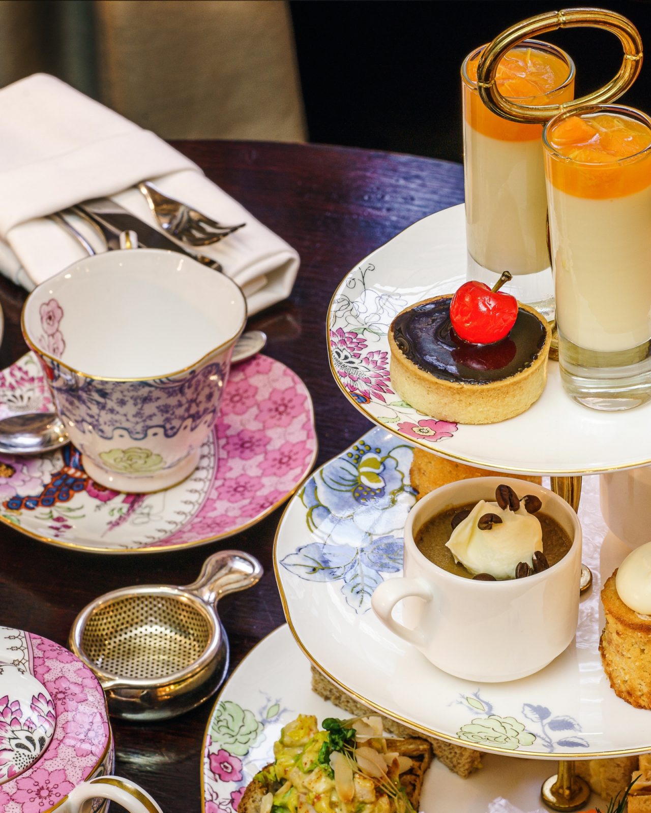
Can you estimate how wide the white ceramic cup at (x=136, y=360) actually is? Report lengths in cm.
8.8 centimeters
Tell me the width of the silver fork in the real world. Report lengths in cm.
1.8 centimeters
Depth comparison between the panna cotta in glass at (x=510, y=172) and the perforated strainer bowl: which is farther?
the perforated strainer bowl
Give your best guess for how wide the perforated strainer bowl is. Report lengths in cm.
5.6 centimeters
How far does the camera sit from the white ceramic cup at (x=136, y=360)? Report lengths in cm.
72.0 centimeters
